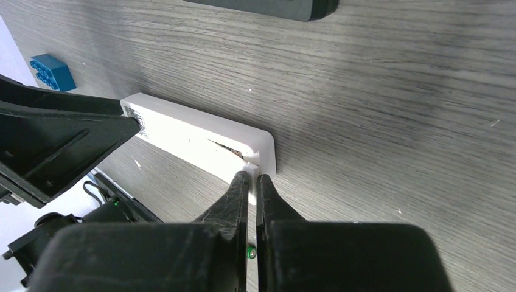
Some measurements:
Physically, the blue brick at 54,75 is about 0.067 m in length.
